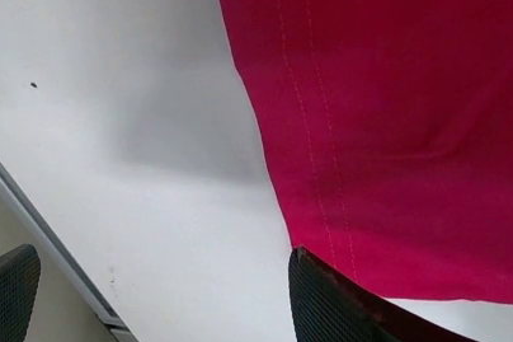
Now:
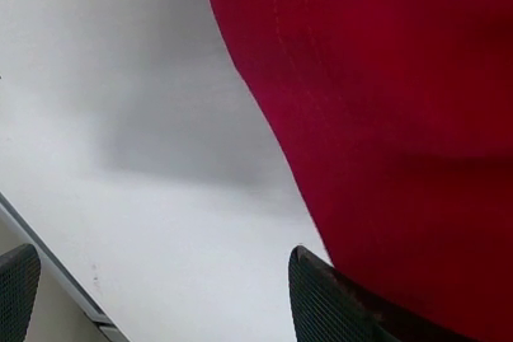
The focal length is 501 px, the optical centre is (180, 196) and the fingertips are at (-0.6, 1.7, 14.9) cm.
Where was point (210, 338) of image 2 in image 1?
out of view
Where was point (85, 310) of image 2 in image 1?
[97, 313]
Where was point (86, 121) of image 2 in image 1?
[102, 113]
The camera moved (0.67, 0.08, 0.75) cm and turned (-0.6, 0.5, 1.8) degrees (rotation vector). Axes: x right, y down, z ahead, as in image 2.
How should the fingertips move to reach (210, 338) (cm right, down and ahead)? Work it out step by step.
Match in image 1: out of view, so can't triangulate
Depth ≈ 25.9 cm
Right of the camera = (x − centre x) × depth / focal length = (210 − 180) × 25.9 / 501 = 1.6 cm
Down from the camera = (y − centre y) × depth / focal length = (338 − 196) × 25.9 / 501 = 7.3 cm
Offset = (right, down, depth) − fingertips = (1.6, 7.3, 25.9) − (-0.6, 1.7, 14.9) = (2.2, 5.6, 11.0) cm
Would the fingertips close on that exact spot? no
